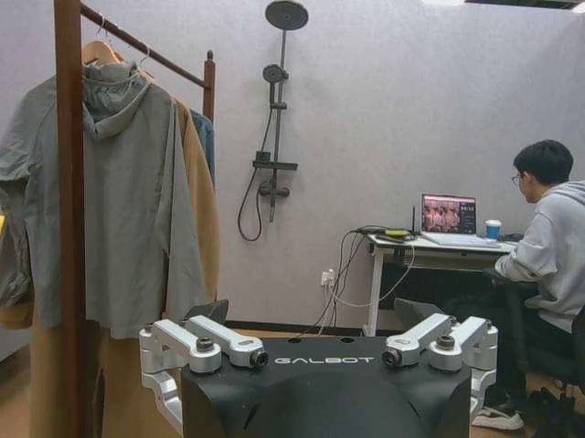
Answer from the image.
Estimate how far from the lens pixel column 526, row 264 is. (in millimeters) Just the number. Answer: 1325
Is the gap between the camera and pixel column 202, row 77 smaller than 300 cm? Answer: yes
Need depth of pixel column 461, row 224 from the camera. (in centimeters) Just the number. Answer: 218.3
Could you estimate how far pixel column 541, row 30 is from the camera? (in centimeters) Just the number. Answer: 223.1
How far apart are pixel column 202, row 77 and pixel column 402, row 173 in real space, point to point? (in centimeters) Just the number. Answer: 139.4
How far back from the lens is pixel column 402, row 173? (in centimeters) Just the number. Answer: 234.7
